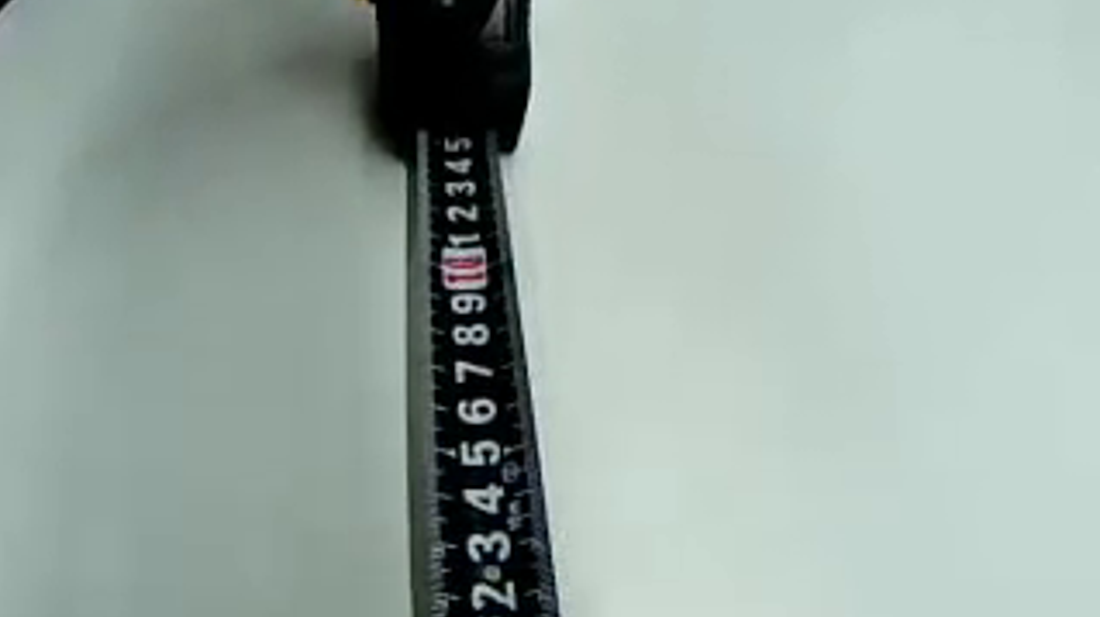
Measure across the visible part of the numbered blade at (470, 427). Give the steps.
True size: about 2.1 cm
Endpoints: (426, 433), (529, 420)
Apparent size = sqrt((529 - 426)^2 + (433 - 420)^2) = 104 px
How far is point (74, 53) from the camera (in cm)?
28.2
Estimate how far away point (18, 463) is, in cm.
15.6
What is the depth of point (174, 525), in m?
0.148
